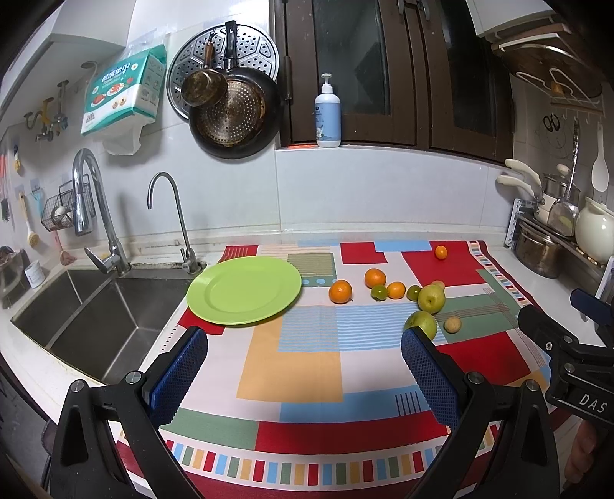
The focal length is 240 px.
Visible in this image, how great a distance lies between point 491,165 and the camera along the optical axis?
48.0 centimetres

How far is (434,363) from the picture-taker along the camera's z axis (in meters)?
0.075

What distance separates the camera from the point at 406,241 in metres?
0.573

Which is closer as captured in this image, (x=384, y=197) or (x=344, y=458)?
(x=344, y=458)

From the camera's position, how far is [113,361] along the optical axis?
0.468 m

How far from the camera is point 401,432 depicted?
0.188 meters

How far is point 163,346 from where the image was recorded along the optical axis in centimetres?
29.3

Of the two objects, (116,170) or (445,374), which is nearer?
(445,374)

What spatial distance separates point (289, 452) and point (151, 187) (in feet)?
1.500

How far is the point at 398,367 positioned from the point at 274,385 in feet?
0.529

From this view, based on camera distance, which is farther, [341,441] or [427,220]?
[427,220]

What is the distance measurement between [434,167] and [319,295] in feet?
1.419

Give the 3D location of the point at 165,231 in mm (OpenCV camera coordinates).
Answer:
(-408, -87, 605)

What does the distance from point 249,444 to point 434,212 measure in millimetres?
637

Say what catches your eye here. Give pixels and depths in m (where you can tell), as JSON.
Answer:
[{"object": "steel sink", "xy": [96, 307]}, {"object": "back wall", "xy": [224, 185], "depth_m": 0.543}, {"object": "colourful patterned cloth", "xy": [307, 369], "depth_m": 0.281}, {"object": "pump bottle", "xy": [327, 115], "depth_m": 0.463}, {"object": "bare green plate", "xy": [244, 291], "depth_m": 0.432}]

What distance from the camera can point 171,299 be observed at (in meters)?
0.539

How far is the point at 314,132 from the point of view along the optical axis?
0.536m

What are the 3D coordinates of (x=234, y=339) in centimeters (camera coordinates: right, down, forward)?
(-10.4, 11.8, 32.9)
